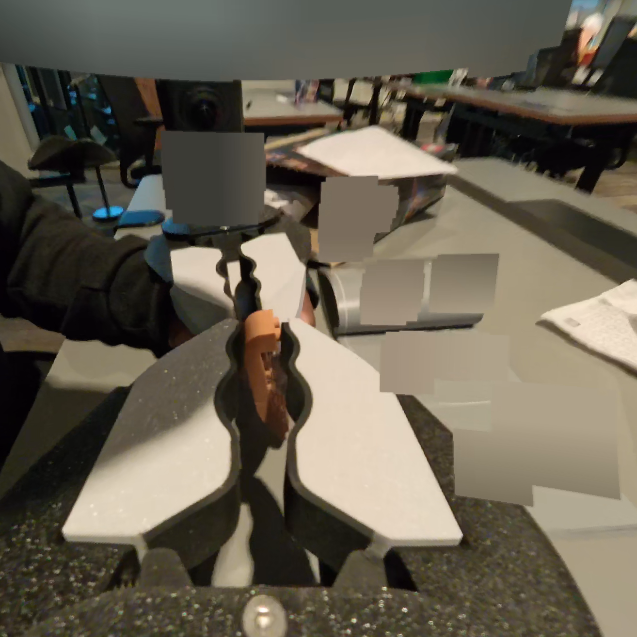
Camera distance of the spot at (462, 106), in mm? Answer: 3095 mm
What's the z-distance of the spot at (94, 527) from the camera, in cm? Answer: 5.6 cm
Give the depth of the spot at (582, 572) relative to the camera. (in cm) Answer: 20.4 cm
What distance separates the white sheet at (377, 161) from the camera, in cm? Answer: 52.6 cm
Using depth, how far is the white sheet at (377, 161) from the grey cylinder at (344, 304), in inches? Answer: 10.5 in
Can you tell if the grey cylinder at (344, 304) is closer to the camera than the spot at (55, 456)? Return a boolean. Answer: False
